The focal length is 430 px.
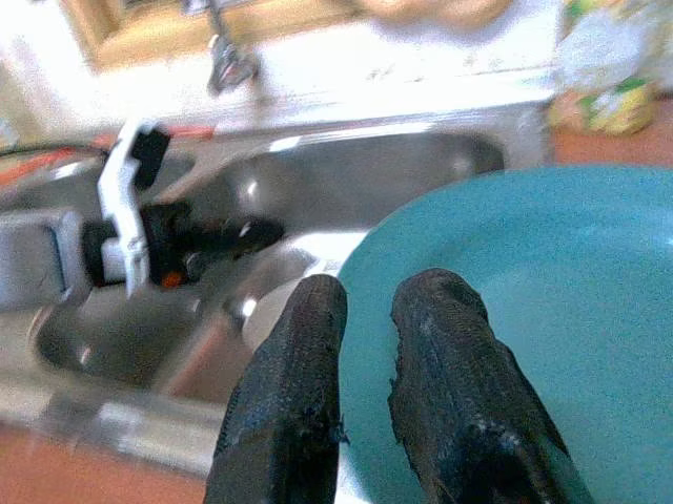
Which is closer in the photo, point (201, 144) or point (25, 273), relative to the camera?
point (25, 273)

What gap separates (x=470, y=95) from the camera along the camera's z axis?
0.49m

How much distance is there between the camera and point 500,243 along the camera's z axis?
0.23m

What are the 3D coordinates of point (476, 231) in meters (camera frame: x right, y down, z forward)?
(0.077, -0.008, 0.230)

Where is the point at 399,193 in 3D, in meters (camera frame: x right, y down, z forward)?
(0.076, -0.063, 0.508)

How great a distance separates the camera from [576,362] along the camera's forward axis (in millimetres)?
163

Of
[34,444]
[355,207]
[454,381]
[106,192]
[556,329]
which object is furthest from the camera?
[355,207]

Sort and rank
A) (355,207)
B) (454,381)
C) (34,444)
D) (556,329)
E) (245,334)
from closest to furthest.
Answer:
(454,381) < (556,329) < (34,444) < (245,334) < (355,207)

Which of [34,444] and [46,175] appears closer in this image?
[34,444]

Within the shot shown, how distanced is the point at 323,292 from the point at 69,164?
0.72m

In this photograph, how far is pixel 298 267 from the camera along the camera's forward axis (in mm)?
558

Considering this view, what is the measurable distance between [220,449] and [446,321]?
4.3 centimetres

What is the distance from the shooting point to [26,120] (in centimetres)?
75.6

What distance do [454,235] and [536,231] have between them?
44 millimetres

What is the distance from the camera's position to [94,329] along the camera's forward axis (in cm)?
36.6

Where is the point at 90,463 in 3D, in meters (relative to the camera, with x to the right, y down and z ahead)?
(-0.119, 0.106, 0.204)

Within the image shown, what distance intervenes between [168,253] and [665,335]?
0.893ft

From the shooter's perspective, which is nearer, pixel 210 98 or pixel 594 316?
pixel 594 316

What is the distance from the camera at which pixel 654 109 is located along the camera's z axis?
360 millimetres

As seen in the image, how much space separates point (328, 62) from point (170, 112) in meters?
0.29

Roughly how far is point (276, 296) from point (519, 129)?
0.32 metres

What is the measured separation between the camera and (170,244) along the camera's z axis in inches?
11.25

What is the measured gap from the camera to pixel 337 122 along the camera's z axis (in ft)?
1.80
